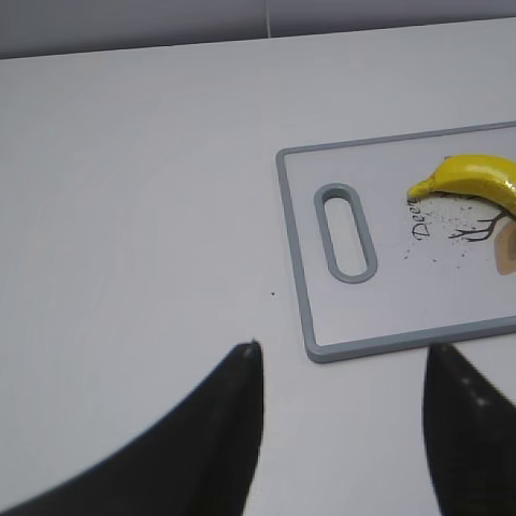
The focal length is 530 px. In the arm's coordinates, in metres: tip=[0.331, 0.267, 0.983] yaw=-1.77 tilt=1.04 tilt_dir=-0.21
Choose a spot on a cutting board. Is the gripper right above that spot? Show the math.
Cutting board: pixel (452, 271)
Where the gripper would land: below the image
Error right in the image ≈ 0.090 m
Error up in the image ≈ 0.190 m
Image right, in the arm's axes = (cos(yaw), sin(yaw)) = (cos(-1.77), sin(-1.77)) = (-0.198, -0.980)
Image up, in the arm's axes = (-sin(yaw), cos(yaw)) = (0.980, -0.198)
Move = error right * image right + error up * image up = 0.090 * (-0.198, -0.980) + 0.190 * (0.980, -0.198) = (0.168, -0.126) m
New position = tip + move = (0.331, 0.267) + (0.168, -0.126) = (0.499, 0.141) m
Distance to move = sqrt(0.168^2 + (-0.126)^2) = 0.210 m
Lined up (within 0.02 m)? 0.210 >= 0.02, so no
